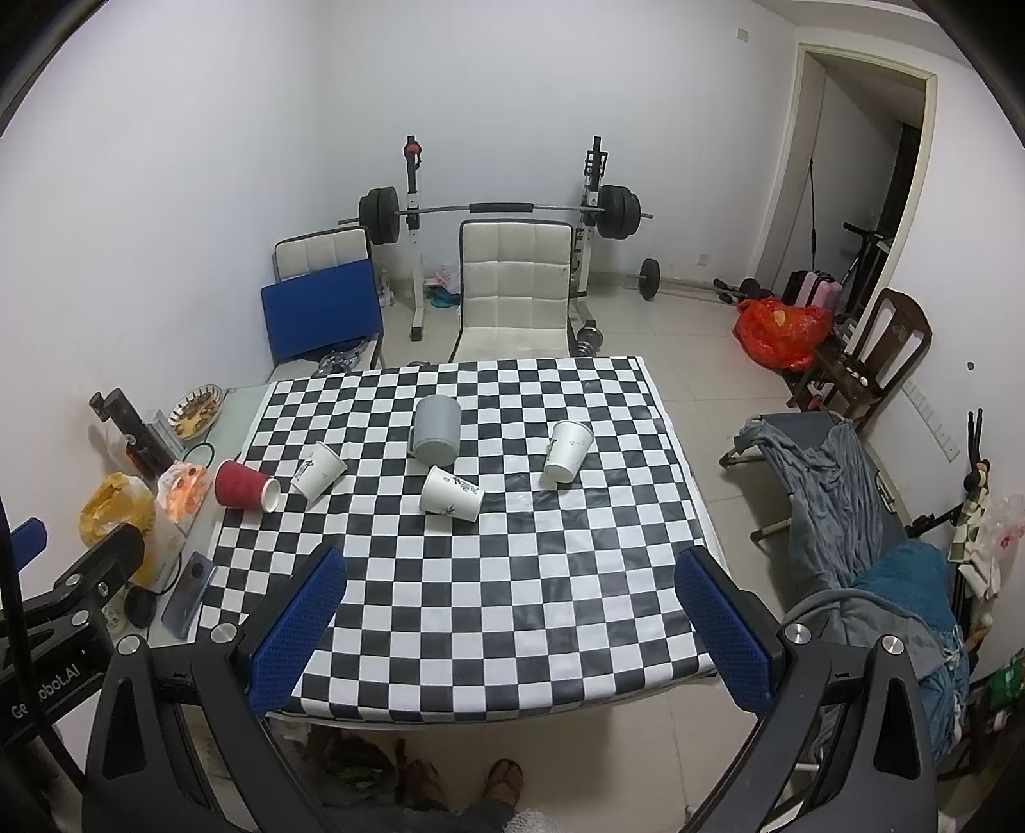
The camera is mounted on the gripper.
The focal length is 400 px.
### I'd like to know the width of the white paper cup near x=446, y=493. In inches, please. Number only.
2.4

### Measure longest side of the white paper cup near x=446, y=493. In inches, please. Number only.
3.6

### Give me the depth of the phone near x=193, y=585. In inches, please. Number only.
19.3

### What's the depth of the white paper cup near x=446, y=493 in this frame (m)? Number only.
0.589

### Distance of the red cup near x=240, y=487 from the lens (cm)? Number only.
56.4

